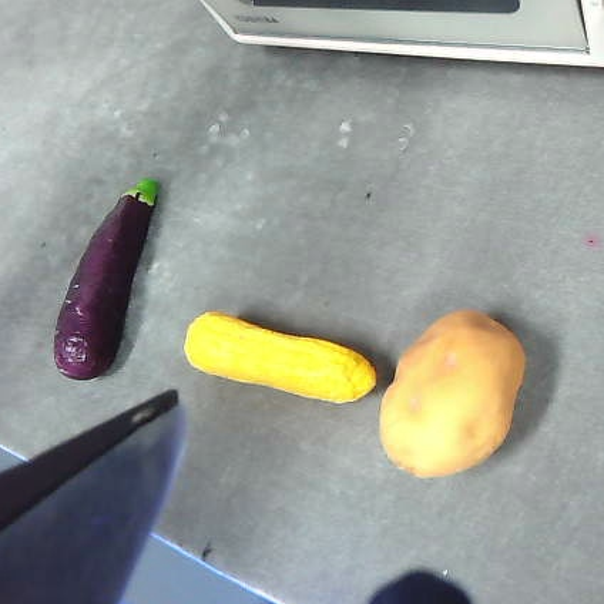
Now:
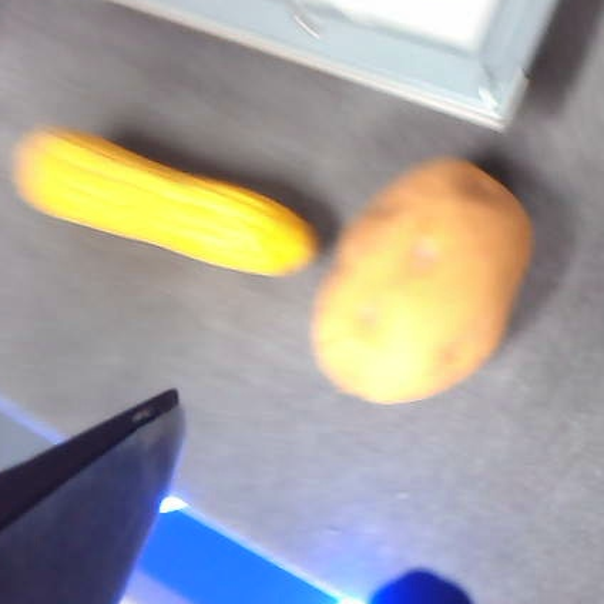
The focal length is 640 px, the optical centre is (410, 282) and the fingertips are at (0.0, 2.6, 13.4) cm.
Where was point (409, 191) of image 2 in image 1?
[439, 326]
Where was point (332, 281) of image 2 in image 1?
[391, 387]
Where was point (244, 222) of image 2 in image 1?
[331, 361]
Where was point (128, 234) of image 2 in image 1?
[250, 379]
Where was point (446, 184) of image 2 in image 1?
[463, 320]
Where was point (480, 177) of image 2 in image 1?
[487, 319]
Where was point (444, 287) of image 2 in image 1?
[463, 379]
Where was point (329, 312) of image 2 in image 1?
[390, 405]
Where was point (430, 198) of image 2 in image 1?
[453, 328]
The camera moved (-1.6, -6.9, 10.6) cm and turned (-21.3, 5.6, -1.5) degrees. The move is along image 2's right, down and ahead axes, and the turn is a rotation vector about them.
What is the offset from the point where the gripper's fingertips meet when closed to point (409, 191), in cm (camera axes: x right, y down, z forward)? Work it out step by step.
Match in image 1: (439, 326)
Lens distortion: small
Without the rotation = (439, 326) rotated by (21.3, -5.6, 1.5) degrees = (378, 82)
Parallax in y = 82 - 191 = -109 px
Pixels from centre = 82 - 282 = -200 px
Depth = (focal length * move down - pixels from centre * move ahead) / parallax = (640 * (-6.9) - (-200) * 10.6) / (-109) = (-4416 - (-2120)) / (-109) = -2296 / (-109) = 21.1 cm
Right of the camera = (x - centre x) * depth / focal length = (409 - 410) * 21.1 / 640 = 0.0 cm
Down from the camera = (y - centre y) * depth / focal length = (191 - 282) * 21.1 / 640 = -3.0 cm
From the fingertips = (right, down, depth) - fingertips = (0.0, -3.0, 21.1) - (0.0, 2.6, 13.4) = (0.0, -5.6, 7.7) cm
Between the fingers? no
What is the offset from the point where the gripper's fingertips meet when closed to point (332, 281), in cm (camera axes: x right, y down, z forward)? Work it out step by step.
Match in image 1: (391, 387)
Lens distortion: small
Without the rotation = (391, 387) rotated by (21.3, -5.6, 1.5) degrees = (327, 144)
Parallax in y = 144 - 281 = -137 px
Pixels from centre = 144 - 282 = -138 px
Depth = (focal length * move down - pixels from centre * move ahead) / parallax = (640 * (-6.9) - (-138) * 10.6) / (-137) = (-4416 - (-1462.8)) / (-137) = -2953.2 / (-137) = 21.6 cm
Right of the camera = (x - centre x) * depth / focal length = (332 - 410) * 21.6 / 640 = -2.6 cm
Down from the camera = (y - centre y) * depth / focal length = (281 - 282) * 21.6 / 640 = 0.0 cm
From the fingertips = (right, down, depth) - fingertips = (-2.6, 0.0, 21.6) - (0.0, 2.6, 13.4) = (-2.6, -2.6, 8.2) cm
Between the fingers? no
